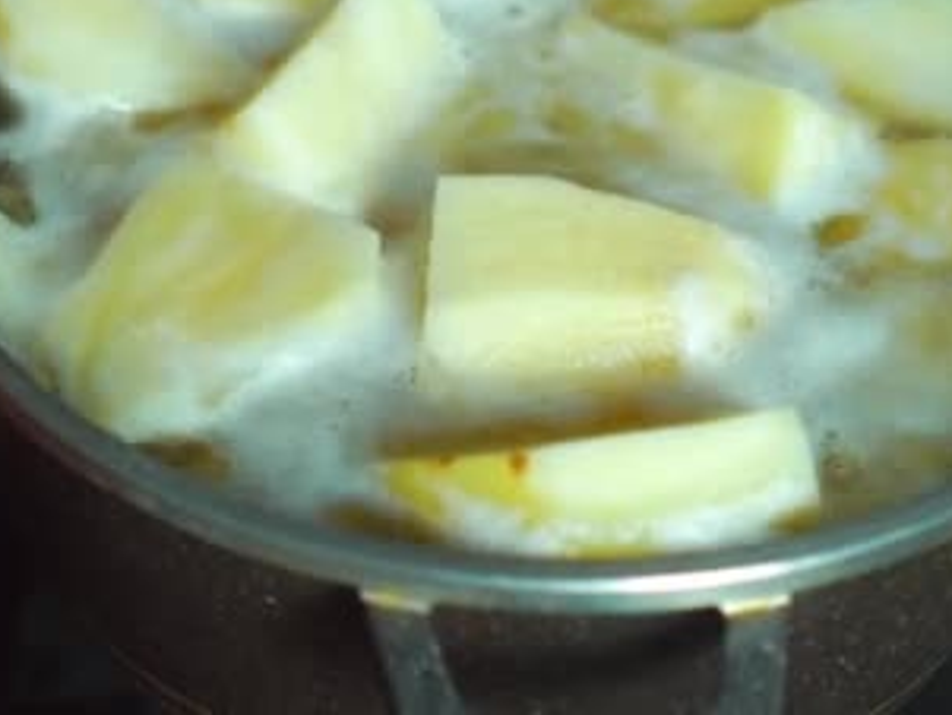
Please estimate the real-world length of the yellow potato chunk near (618, 488), taking its longest visible dimension. Reply in plain English.
Answer: The true length of the yellow potato chunk near (618, 488), not its pixel size, is 70 mm.
In three-dimensional space, how far apart are the yellow potato chunk near (618, 488) and the pot rim near (586, 577)? Reply in plain English.
Answer: distance from the yellow potato chunk near (618, 488) to the pot rim near (586, 577) is roughly 27 mm
